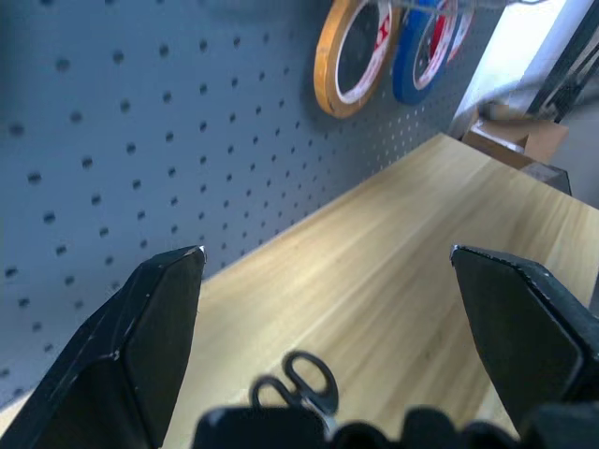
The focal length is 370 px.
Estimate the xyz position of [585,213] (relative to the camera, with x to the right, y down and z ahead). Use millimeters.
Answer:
(424, -21, 539)

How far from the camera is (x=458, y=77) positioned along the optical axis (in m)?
0.56

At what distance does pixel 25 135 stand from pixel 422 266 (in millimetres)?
355

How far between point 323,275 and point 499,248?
0.23m

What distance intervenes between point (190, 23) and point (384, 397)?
0.916 ft

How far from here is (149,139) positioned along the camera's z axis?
204 millimetres

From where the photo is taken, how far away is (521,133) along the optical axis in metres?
1.10

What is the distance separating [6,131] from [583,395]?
20.2cm

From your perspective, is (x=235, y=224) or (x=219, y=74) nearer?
(x=219, y=74)

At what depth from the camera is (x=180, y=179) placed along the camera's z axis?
0.24 metres

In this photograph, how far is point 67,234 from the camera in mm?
199

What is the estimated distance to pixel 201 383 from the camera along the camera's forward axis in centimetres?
26.6

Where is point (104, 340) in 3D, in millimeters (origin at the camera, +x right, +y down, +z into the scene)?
(-34, 19, 63)

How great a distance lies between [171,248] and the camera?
272 millimetres

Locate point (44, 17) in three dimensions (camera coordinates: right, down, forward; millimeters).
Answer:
(-97, -80, 138)

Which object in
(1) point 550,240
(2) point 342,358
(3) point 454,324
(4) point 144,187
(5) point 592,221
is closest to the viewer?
(4) point 144,187

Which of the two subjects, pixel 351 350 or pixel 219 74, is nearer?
pixel 219 74

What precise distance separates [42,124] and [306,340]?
23.4cm

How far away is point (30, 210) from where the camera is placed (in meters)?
0.18

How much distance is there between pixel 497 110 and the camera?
1.15 metres

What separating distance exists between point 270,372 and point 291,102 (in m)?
0.21

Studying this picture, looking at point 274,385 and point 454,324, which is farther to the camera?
point 454,324

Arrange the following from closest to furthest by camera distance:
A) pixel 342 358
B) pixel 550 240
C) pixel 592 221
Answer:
pixel 342 358, pixel 550 240, pixel 592 221
